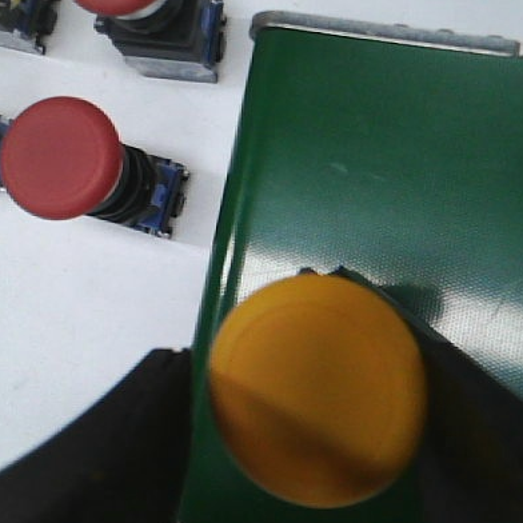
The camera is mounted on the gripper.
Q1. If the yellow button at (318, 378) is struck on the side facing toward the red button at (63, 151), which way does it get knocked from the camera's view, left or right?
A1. right

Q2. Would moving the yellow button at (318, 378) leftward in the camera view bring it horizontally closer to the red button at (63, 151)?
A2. yes

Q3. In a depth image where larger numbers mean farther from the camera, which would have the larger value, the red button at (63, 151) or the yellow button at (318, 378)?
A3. the red button

